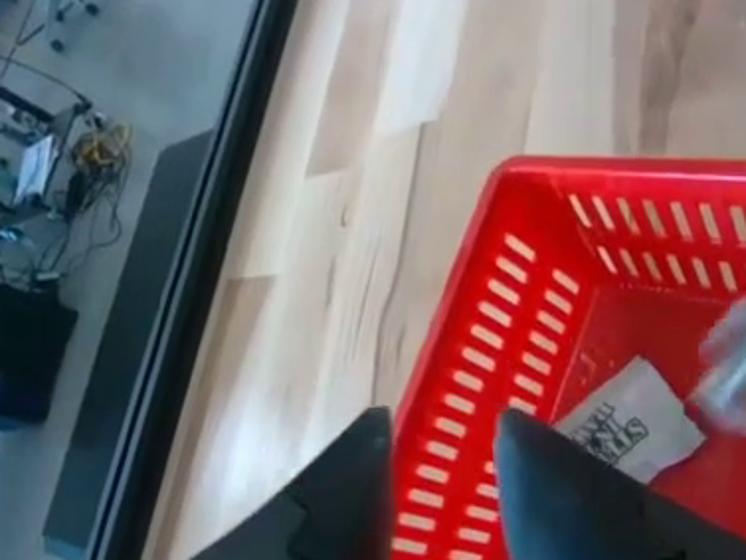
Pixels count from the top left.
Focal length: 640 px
Gripper vs the red basket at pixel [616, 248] in the camera picture: move up or move down to point straight at it? Answer: In this camera frame, the fingers aim at the red basket once they move up.
Tell me the sideways offset of the red basket relative to the end effector. Answer: In the left-right direction, the red basket is displaced from the claw by 56 mm to the right.
How far must I push the gripper forward so the fingertips line up with the red basket? Answer: Along the tool axis, the red basket sits beyond the tool tip by 86 mm.
